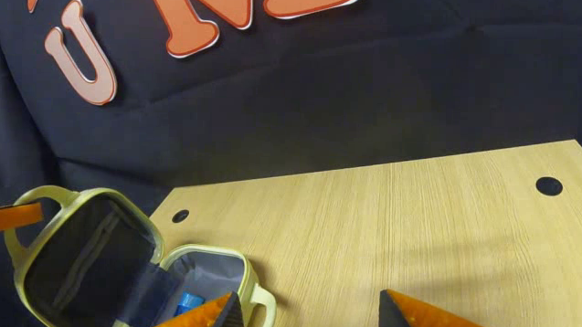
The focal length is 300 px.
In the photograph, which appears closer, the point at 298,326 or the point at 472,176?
the point at 298,326

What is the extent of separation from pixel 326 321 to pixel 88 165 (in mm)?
930

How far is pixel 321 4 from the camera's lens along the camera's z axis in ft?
1.223

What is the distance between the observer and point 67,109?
0.657 m

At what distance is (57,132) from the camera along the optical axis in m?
0.753

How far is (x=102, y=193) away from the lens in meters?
0.394

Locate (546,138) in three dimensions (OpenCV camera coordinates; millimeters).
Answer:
(512, -63, 424)

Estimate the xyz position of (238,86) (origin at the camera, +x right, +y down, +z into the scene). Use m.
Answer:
(-0.096, -0.161, 0.519)

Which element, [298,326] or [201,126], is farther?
[201,126]

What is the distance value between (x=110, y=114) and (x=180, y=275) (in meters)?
0.482

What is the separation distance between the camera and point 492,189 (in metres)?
0.424

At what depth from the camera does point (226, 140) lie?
24.97 inches

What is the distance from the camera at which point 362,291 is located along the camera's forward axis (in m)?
0.373

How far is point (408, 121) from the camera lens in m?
0.495

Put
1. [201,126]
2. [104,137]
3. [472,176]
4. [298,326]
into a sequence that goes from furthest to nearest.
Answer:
1. [104,137]
2. [201,126]
3. [472,176]
4. [298,326]

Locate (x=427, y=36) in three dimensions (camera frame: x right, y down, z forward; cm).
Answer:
(20.2, -21.9, 37.1)

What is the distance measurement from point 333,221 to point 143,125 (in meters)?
0.506

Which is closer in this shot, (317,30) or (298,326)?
(298,326)

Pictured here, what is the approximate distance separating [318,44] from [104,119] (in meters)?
0.585

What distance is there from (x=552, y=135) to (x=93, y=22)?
98.8 centimetres

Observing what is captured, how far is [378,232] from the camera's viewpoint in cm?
45.8

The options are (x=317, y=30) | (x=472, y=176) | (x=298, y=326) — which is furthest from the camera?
(x=472, y=176)

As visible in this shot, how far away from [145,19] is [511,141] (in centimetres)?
74.5
